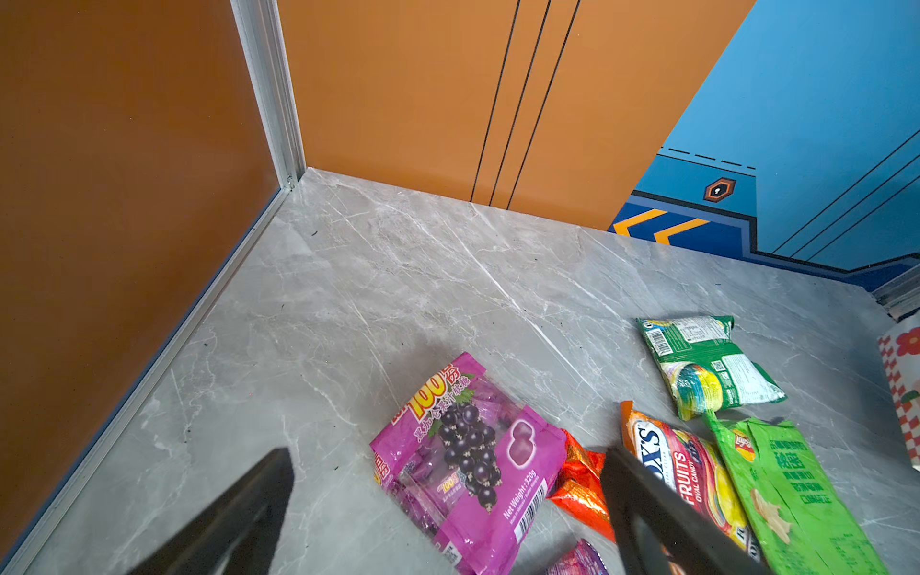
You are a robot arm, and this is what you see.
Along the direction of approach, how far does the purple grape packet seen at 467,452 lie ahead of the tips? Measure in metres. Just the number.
0.127
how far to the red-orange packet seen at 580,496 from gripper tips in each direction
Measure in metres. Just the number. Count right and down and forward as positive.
0.129, 0.223, 0.127
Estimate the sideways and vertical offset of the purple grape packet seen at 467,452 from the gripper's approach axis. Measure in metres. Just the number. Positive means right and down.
0.019, 0.162
